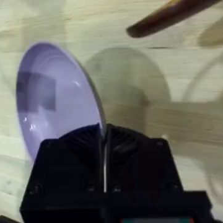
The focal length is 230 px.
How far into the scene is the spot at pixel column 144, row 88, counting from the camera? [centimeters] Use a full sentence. The z-distance from the camera to the spot at pixel column 144, row 88 is 35.8 cm.
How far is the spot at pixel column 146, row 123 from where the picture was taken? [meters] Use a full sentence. The spot at pixel column 146, row 123 has a depth from the camera of 0.364 m.
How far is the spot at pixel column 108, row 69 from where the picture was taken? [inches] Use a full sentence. In this image, the depth of the spot at pixel column 108, row 69 is roughly 15.0 in.
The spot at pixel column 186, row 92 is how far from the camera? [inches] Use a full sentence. From the lens, the spot at pixel column 186, row 92 is about 13.1 in away.
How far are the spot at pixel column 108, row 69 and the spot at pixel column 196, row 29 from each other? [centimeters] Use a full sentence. As the crow flies, the spot at pixel column 108, row 69 to the spot at pixel column 196, row 29 is 14.4 cm.
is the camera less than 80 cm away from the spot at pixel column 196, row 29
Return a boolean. True
